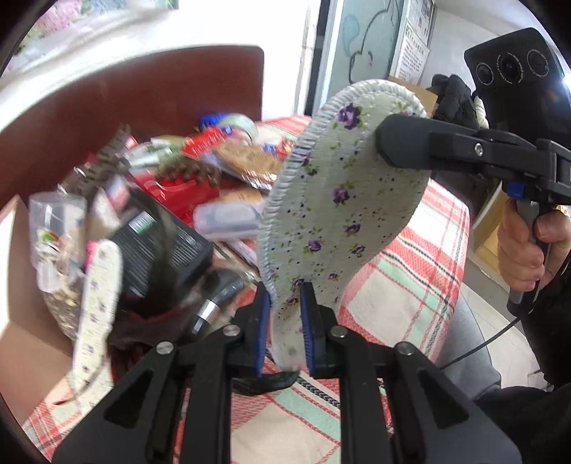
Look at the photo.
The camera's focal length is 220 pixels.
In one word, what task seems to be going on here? Sorting
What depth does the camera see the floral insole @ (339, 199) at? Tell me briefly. Somewhere near 9 cm.
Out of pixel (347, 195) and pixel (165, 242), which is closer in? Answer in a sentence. Pixel (347, 195) is nearer.
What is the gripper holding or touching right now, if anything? It is touching a pale insole with a purple flower pattern.
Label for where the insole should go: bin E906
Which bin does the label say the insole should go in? The insole should go in bin E906.
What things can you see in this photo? There are floral insoles, dark shoes, a pile of assorted items, a checked cloth, a cardboard box and a black gripper.
